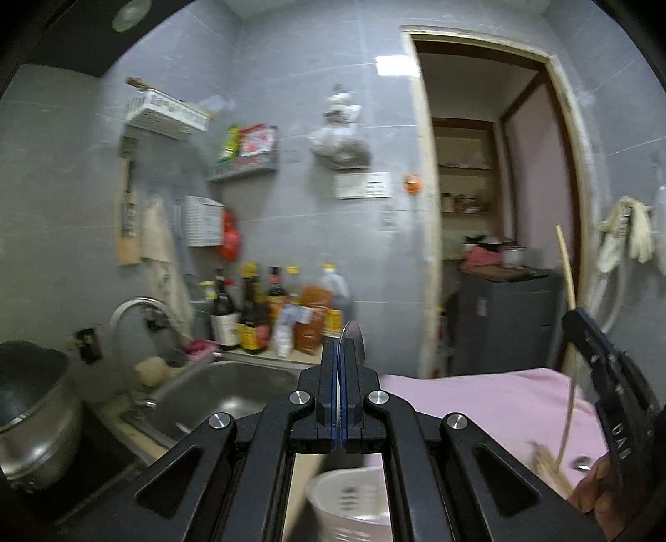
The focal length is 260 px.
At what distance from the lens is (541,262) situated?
126.3 cm

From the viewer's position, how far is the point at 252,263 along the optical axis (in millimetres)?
911

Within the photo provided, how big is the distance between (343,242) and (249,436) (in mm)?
795

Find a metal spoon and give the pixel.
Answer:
(353, 338)

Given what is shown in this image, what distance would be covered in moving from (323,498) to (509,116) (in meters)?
2.30

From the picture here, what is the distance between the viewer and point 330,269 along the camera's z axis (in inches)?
31.50

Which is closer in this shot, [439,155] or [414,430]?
[414,430]

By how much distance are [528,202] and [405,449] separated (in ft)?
6.50

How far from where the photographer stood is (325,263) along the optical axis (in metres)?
0.86

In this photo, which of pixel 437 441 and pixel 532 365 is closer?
pixel 437 441

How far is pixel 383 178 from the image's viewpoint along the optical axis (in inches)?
30.26

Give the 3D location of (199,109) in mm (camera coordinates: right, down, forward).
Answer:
(-403, -511, 557)

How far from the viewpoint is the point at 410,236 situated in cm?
79.0

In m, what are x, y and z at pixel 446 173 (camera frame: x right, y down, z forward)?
(0.962, -0.921, 1.908)

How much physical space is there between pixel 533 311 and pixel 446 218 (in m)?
1.16

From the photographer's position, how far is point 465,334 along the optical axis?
1435 mm

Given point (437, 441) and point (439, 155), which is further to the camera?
point (439, 155)

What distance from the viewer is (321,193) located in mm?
827
